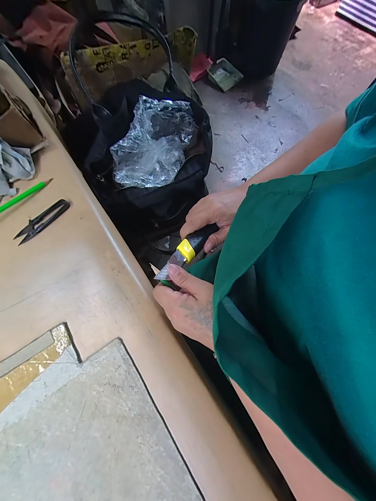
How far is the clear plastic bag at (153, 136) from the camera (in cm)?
45.3
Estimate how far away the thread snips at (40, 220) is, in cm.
29.7
